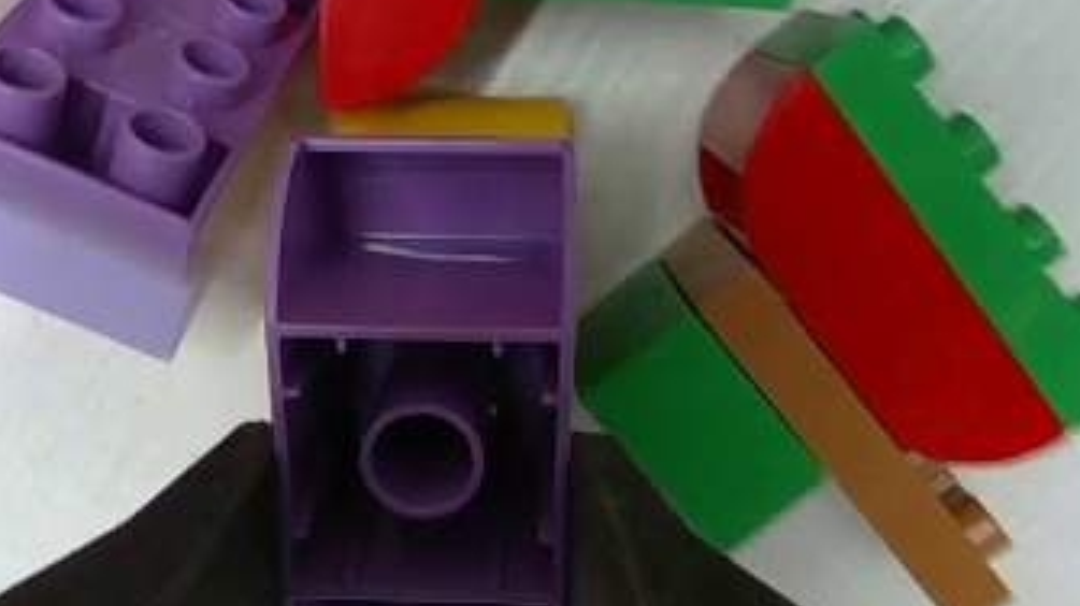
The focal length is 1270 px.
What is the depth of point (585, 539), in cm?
11.6
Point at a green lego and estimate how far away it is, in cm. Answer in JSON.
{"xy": [659, 378], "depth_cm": 16.9}
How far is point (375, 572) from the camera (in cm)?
14.3
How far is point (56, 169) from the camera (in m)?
0.132
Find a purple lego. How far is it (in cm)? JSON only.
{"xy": [420, 288], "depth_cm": 13.9}
